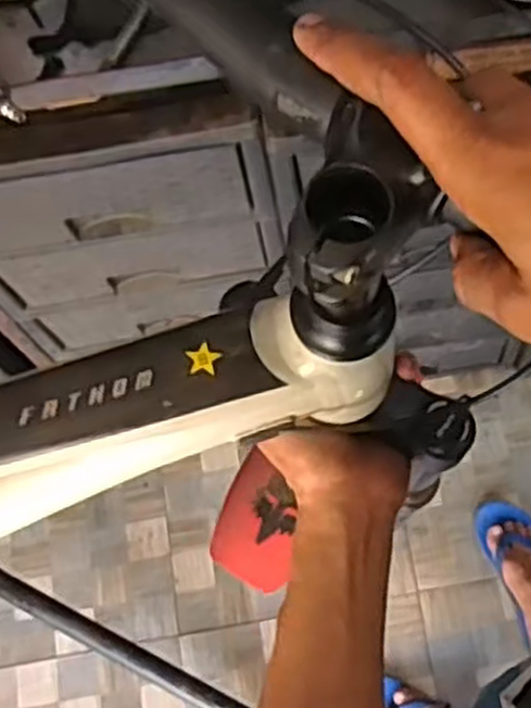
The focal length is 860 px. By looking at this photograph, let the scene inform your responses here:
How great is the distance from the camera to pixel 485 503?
1.392 m

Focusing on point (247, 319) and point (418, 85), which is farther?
point (247, 319)

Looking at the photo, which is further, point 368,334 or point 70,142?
point 70,142

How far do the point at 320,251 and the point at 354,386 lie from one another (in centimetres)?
13.6

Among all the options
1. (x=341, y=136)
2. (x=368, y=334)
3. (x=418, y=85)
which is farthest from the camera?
(x=368, y=334)

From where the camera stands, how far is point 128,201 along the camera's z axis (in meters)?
0.933

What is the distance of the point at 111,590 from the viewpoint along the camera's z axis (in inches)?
56.00

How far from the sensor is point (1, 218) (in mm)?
938

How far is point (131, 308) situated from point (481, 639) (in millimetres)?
745

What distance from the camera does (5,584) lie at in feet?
4.356

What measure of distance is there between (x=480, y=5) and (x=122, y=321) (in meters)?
0.642

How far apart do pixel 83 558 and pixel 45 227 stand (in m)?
0.688

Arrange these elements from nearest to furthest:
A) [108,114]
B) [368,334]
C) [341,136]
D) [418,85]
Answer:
[418,85] → [341,136] → [368,334] → [108,114]

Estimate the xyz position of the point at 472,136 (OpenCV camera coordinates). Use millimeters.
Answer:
(67, -69, 273)

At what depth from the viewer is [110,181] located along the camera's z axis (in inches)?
35.94

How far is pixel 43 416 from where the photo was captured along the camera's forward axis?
0.403 meters

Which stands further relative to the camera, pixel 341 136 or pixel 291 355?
pixel 291 355

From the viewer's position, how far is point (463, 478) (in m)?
1.409

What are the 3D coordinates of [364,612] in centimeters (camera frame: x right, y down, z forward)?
(5.4, 14.1, 45.6)

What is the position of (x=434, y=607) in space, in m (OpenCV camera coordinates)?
(0.274, 0.411, 1.349)

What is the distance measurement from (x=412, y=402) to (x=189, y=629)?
1015 mm

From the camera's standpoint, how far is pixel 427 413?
19.97 inches

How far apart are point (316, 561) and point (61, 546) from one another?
1088 mm
